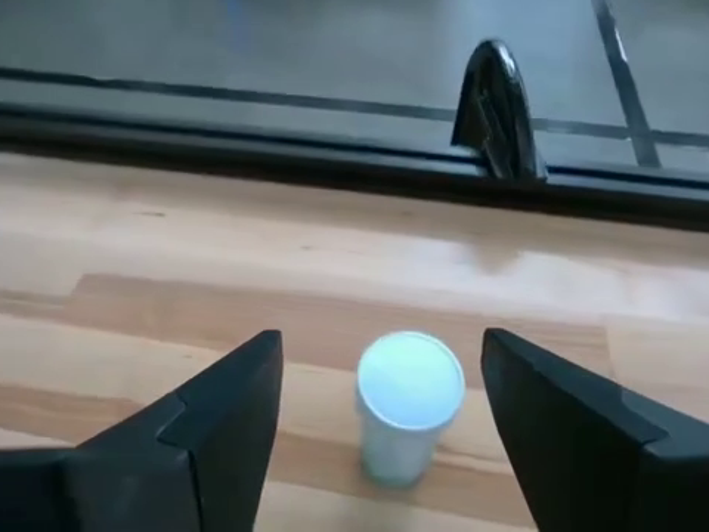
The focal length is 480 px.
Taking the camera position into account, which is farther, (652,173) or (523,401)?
(652,173)

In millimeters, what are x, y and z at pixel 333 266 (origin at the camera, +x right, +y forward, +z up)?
(-10, 211, 0)

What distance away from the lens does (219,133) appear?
0.247m

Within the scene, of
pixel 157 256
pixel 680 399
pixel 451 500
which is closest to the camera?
pixel 451 500

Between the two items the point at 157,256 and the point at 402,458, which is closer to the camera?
the point at 402,458

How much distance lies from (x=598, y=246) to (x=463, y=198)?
6.5cm

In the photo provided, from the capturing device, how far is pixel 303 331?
0.624 feet

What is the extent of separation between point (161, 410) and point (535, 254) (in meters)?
0.186

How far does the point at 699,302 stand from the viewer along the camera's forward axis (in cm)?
20.1

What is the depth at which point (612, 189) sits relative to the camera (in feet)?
0.715

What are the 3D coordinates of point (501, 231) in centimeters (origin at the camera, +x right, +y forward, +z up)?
(6.8, 22.4, 1.6)

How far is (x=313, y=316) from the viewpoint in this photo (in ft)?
0.639

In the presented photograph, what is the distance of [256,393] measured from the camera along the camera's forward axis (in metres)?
0.082

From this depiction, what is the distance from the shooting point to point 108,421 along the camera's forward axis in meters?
0.167

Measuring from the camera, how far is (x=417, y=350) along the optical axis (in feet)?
0.391

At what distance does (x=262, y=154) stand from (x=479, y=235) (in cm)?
11.3

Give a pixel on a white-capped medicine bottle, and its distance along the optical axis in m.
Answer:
[408,407], 0.110 m
